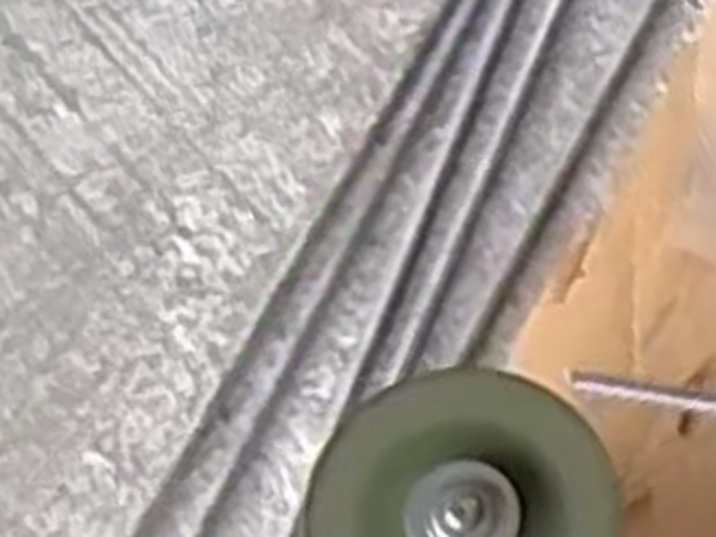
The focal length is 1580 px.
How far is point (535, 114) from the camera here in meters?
0.551

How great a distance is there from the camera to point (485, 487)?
1.370 feet

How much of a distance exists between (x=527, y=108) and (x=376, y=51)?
59 millimetres

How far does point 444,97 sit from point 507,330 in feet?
0.287

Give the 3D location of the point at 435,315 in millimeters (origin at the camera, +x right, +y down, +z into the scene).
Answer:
(26, 16, 531)

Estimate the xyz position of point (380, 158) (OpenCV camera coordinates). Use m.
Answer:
(0.008, -0.039, 0.552)

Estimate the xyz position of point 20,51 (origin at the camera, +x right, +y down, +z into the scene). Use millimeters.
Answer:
(-123, -80, 583)

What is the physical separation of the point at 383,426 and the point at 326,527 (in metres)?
0.031

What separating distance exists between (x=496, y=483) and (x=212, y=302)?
0.161 m

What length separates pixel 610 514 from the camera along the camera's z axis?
16.56 inches

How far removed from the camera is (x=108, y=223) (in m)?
0.560

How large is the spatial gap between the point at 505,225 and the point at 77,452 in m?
0.162

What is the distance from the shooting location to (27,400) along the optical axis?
546mm

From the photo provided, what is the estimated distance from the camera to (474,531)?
41.4 centimetres

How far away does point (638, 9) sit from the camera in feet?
1.831

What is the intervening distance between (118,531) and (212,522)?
0.103 feet

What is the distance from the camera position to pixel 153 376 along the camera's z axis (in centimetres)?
54.1

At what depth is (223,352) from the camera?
54.1cm
